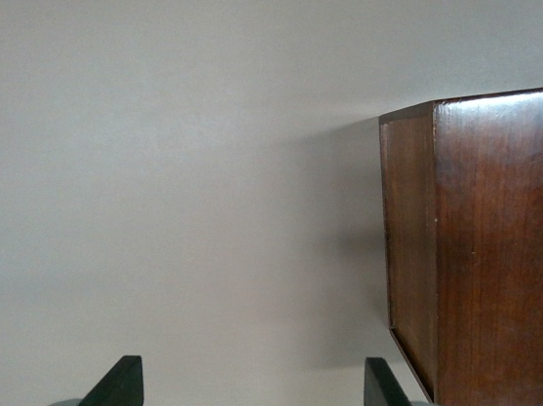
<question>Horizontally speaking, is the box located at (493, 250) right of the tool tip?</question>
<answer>yep</answer>
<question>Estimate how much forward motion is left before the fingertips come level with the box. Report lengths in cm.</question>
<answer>21.7 cm</answer>
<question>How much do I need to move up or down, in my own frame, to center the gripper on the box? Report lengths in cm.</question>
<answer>up by 2.8 cm</answer>
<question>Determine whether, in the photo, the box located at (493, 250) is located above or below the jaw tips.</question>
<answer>above</answer>
